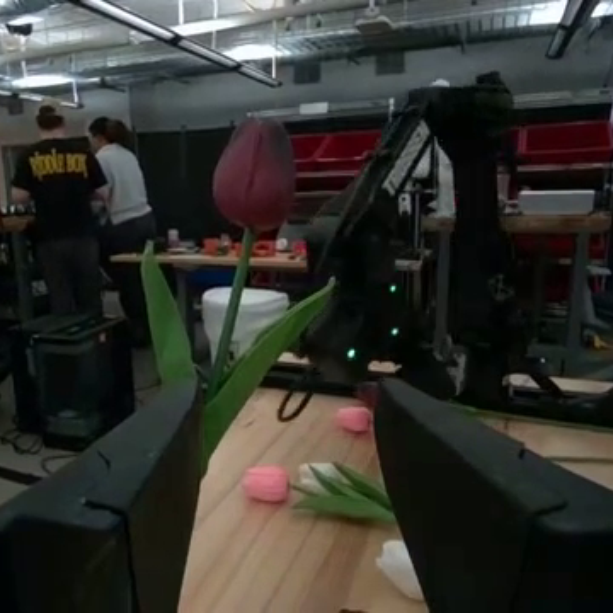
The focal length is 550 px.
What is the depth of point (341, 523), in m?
0.494
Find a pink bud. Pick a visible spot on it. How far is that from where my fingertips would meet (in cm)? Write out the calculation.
Where the fingertips would meet: at (299, 408), depth ≈ 11.0 cm
Pink bud: at (266, 482), depth ≈ 54.0 cm
Ahead = object depth − fingertip depth = 54.0 − 11.0 = 43.0 cm
Right of the fingertips ≈ 0.7 cm
Down from the fingertips ≈ 14.9 cm
Straight-line distance = √(ahead² + right² + down²) = √(43.0² + 0.7² + 14.9²) = 45.5 cm
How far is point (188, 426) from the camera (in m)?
0.084
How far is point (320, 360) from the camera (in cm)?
54.3
